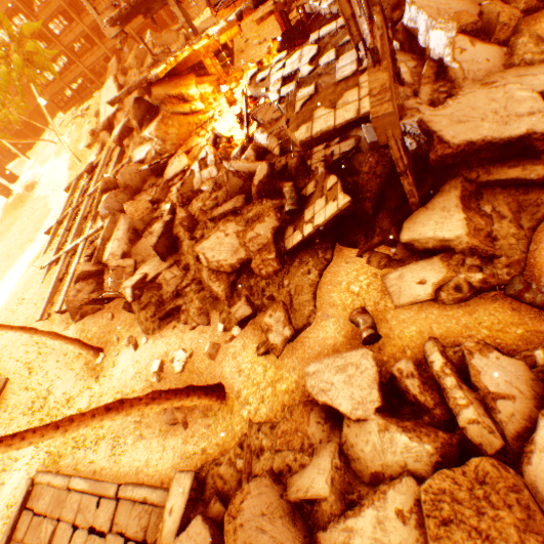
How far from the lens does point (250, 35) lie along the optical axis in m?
23.6

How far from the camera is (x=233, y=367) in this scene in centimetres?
1019

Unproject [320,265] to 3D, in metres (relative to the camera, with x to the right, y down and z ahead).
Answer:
(1.54, -0.20, 10.32)

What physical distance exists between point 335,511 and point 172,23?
2006 inches

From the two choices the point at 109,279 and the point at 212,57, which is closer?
the point at 109,279

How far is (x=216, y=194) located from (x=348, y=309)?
730 centimetres

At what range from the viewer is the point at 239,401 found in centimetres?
965

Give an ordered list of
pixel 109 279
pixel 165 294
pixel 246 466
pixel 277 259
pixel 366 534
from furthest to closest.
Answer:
pixel 109 279
pixel 165 294
pixel 277 259
pixel 246 466
pixel 366 534

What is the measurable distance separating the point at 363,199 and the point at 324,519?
7.70 m

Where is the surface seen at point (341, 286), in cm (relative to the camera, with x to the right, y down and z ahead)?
(208, 42, 965)

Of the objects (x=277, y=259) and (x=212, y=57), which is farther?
(x=212, y=57)

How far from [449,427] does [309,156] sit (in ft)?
31.9

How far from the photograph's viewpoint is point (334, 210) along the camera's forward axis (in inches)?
352

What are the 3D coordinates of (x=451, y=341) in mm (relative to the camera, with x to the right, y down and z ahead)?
(4173, 1615, 7457)

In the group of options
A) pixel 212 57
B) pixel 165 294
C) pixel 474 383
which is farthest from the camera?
pixel 212 57

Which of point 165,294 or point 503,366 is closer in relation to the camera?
point 503,366

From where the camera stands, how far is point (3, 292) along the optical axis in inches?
1382

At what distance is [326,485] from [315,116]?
794 cm

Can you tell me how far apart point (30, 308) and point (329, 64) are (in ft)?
80.2

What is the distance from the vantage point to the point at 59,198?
42.1 meters

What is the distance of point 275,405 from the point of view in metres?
8.96

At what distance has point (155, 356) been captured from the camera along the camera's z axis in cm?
1211

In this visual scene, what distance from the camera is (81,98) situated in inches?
1989
